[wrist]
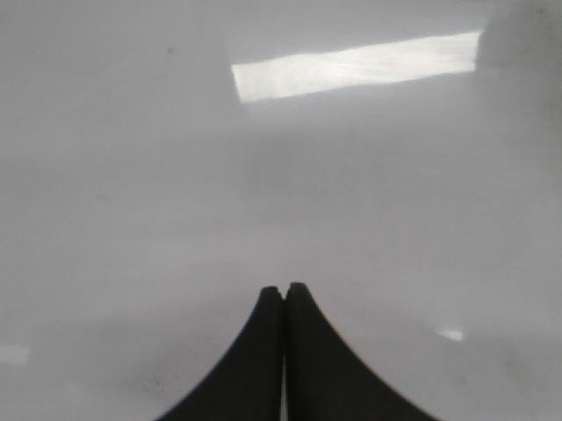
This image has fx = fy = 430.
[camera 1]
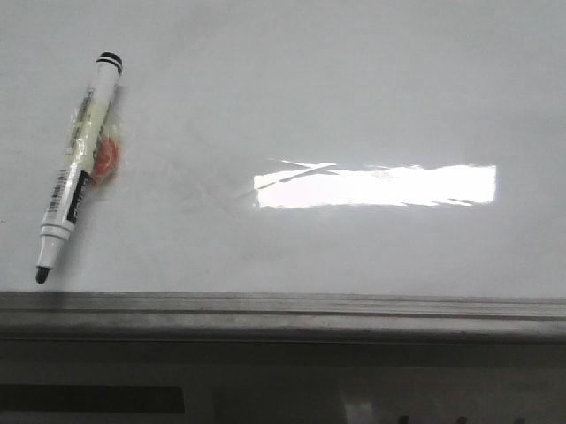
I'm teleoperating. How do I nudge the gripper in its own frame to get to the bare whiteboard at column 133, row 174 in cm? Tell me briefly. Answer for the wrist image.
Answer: Shift 6.4 cm left, 1.7 cm up and 7.8 cm forward.
